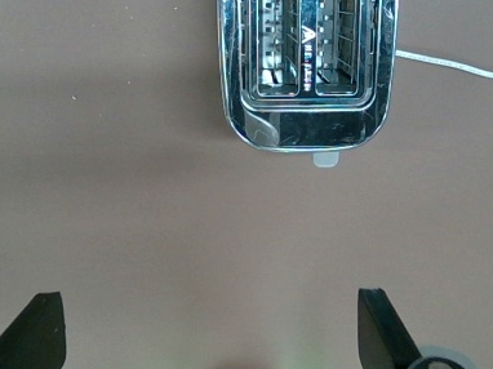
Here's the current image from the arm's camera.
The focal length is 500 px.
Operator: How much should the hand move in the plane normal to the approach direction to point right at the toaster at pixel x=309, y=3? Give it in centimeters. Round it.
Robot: It's 7 cm right and 13 cm up in the gripper's frame.
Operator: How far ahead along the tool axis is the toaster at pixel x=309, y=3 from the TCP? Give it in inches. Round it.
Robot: Roughly 11 in ahead of the tips.
